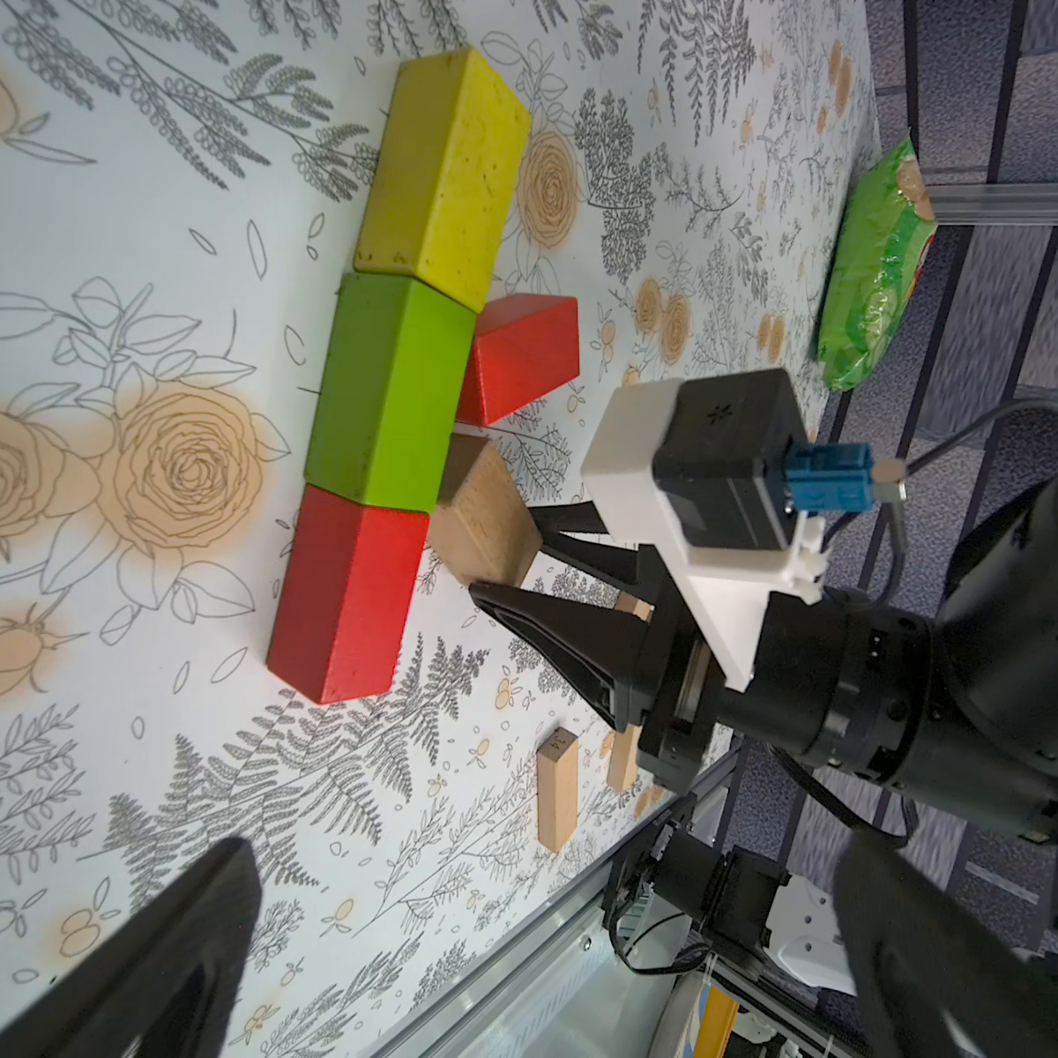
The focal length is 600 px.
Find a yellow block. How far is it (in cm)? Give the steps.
Location: (443, 175)
Edges: (379, 155), (514, 190)
Size in the image = √((514 − 379)² + (190 − 155)²) = 139 px
True size ≈ 4.0 cm
Distance = focal length × true size / size in the image = 600 × 4.0 / 139 = 17.3 cm
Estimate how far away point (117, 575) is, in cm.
14.9
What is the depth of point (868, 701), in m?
0.181
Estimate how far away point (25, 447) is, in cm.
12.8
